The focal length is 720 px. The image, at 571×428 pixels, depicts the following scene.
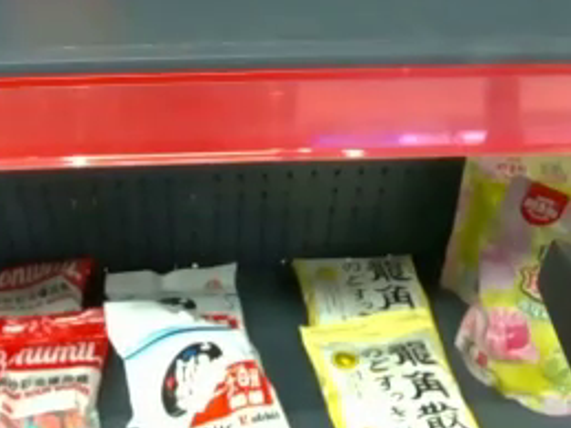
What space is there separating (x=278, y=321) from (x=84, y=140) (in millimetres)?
427

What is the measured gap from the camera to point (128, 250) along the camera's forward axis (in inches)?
28.61

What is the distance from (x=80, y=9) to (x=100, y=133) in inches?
2.89

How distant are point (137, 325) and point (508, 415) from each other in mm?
338

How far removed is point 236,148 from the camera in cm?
31.7

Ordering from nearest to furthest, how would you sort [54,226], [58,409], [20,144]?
[20,144] → [58,409] → [54,226]

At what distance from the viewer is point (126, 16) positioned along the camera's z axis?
0.337 metres

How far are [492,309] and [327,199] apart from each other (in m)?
0.184

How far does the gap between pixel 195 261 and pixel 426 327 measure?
24.0cm

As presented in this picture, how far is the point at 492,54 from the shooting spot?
32.6 cm

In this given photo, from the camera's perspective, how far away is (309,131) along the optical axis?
0.319 m

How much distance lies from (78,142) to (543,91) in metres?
0.200

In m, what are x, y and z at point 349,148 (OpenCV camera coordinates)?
(0.027, -0.027, 0.324)

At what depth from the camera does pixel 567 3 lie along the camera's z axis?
37.0cm

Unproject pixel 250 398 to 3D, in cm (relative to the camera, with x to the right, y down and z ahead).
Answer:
(-2.9, 15.1, 58.2)

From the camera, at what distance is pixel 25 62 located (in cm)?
29.6

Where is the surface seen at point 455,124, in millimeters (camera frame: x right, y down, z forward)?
(72, -37, 329)

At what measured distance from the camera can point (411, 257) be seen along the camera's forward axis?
0.761 meters

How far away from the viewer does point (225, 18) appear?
1.107ft

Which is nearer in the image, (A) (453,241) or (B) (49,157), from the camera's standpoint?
(B) (49,157)

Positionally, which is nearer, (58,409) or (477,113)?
(477,113)

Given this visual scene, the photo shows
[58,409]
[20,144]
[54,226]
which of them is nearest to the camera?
[20,144]

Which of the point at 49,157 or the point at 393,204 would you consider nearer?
the point at 49,157
